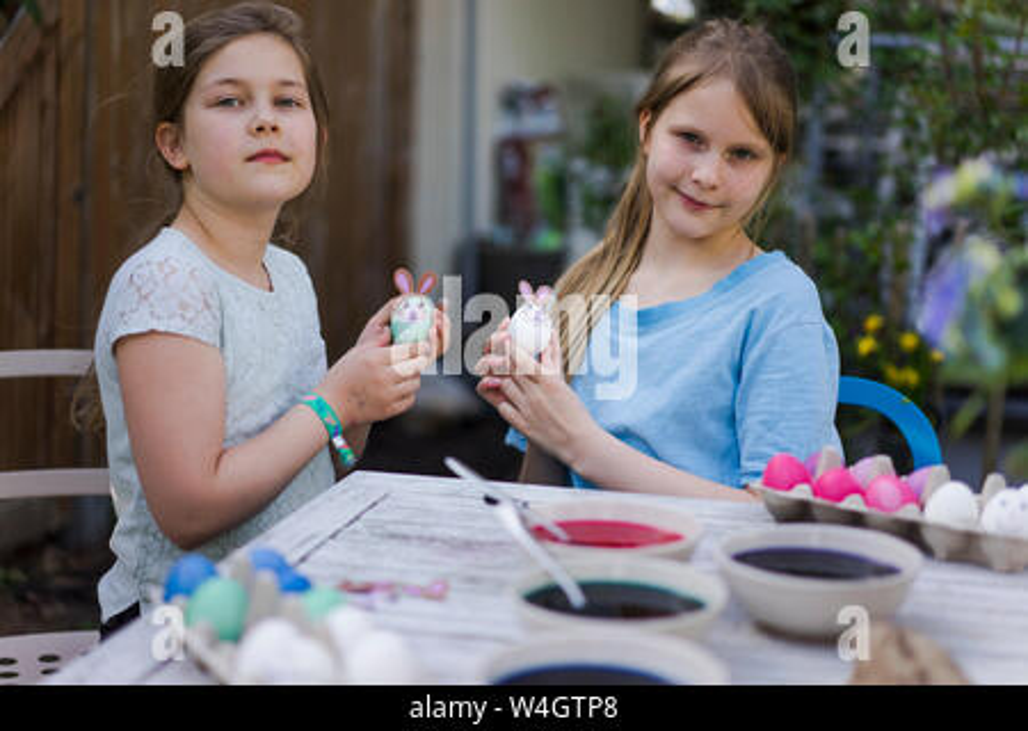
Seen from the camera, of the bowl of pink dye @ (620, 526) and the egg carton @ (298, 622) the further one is the bowl of pink dye.
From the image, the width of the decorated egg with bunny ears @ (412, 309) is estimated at 37 mm.
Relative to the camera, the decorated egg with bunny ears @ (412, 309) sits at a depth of 1559 mm.
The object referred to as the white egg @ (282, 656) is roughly 59 mm long.
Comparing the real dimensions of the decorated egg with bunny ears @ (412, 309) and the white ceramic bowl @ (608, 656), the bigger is the white ceramic bowl.
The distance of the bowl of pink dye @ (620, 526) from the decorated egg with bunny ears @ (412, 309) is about 377 mm.
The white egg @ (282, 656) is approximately 38 mm in width.
